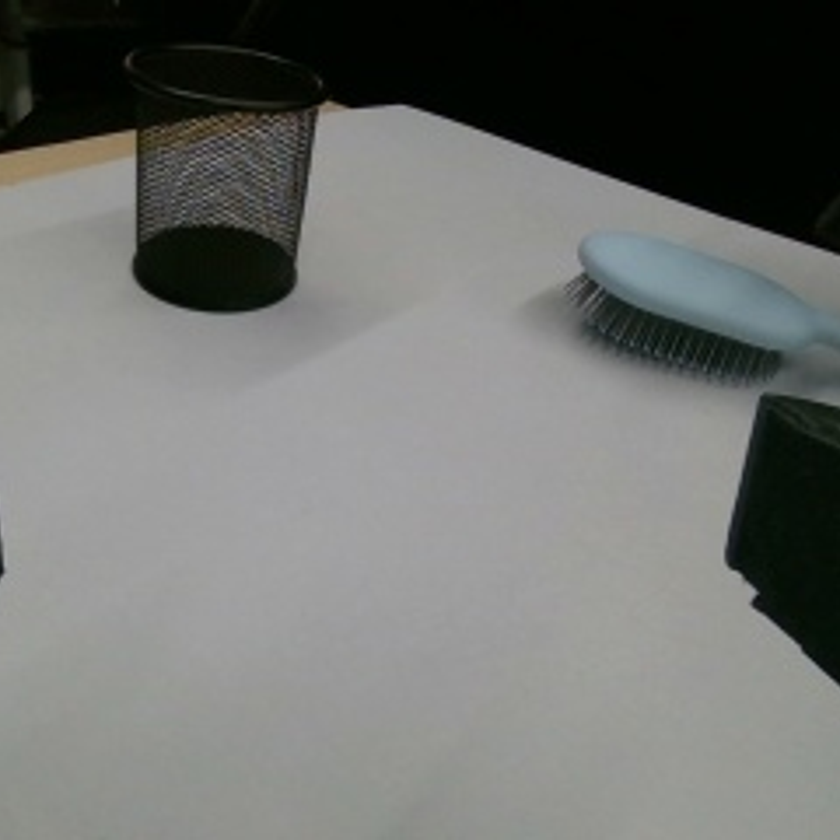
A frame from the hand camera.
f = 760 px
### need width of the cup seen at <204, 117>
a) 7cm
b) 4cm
a) 7cm

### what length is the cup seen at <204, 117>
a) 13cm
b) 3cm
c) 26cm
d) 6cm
a) 13cm

